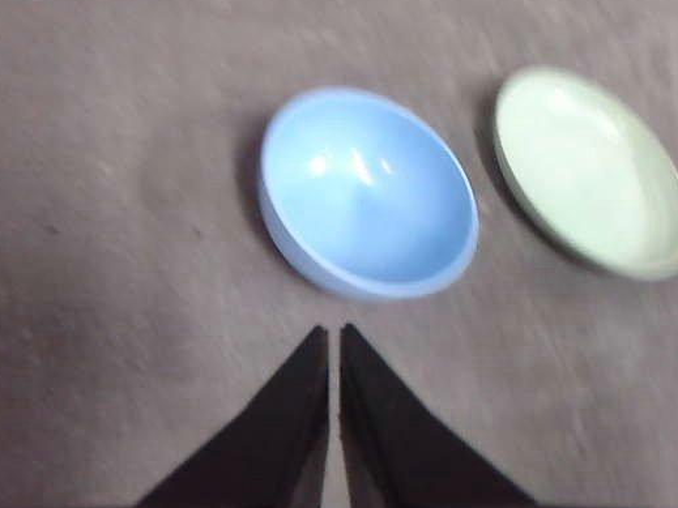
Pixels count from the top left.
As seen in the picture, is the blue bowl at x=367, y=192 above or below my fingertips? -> Above.
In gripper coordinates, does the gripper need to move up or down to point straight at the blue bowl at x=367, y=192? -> Down.
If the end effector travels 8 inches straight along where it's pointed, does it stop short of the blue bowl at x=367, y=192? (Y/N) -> Y.
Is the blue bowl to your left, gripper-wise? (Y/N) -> N.
